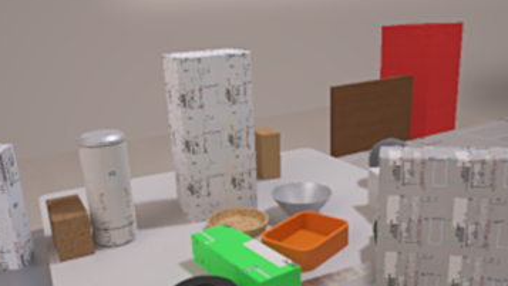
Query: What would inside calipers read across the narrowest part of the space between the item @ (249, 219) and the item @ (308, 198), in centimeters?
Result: 2
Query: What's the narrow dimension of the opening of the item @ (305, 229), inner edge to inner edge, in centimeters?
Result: 6
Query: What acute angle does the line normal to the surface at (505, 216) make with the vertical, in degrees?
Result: 90
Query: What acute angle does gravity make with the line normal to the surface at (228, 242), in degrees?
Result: 0
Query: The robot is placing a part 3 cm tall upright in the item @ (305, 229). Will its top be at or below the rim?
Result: no
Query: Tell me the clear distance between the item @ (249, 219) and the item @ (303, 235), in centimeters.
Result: 3
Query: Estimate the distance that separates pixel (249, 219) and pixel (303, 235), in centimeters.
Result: 8
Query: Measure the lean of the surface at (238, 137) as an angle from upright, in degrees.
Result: 0
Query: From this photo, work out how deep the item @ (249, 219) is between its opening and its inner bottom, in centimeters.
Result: 1
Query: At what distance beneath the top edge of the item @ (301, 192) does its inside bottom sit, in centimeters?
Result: 3
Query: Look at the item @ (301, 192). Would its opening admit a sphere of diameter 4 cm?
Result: yes
